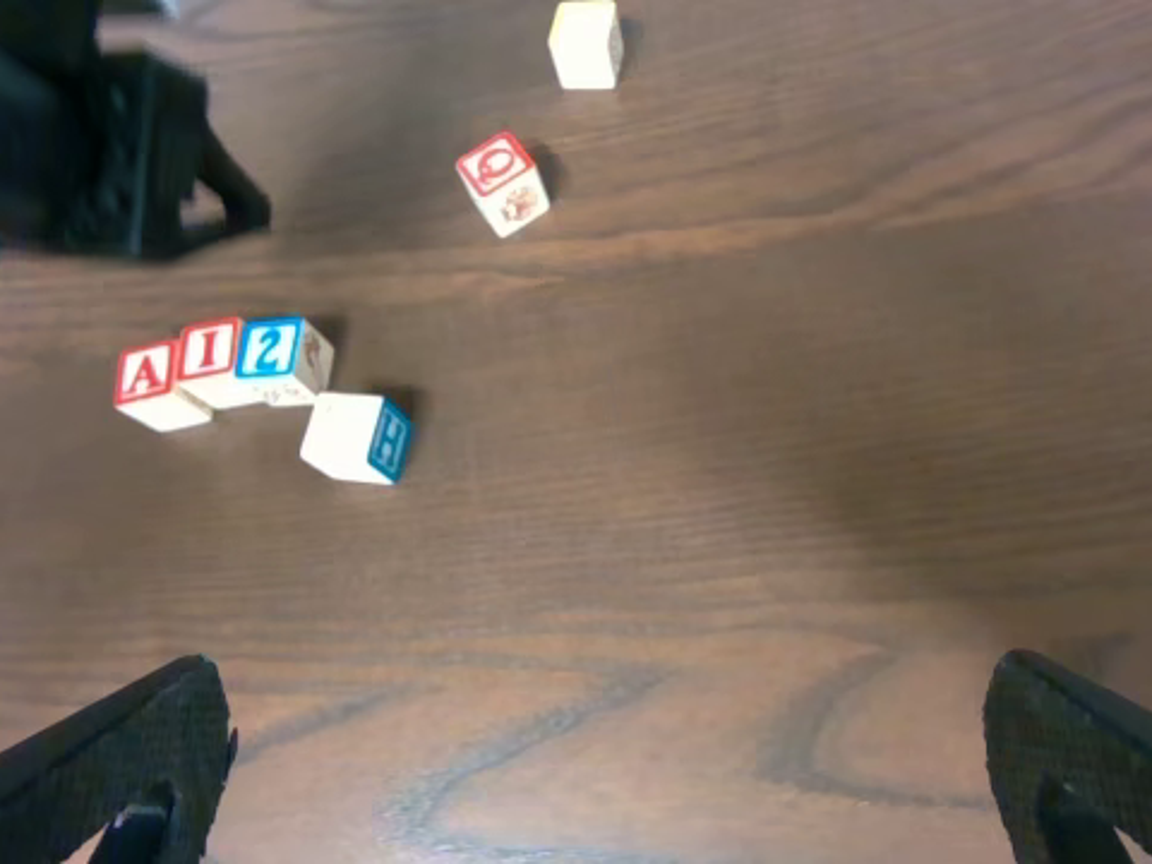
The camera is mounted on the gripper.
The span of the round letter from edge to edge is 0.03 metres.
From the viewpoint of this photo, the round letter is 0.36 metres away.
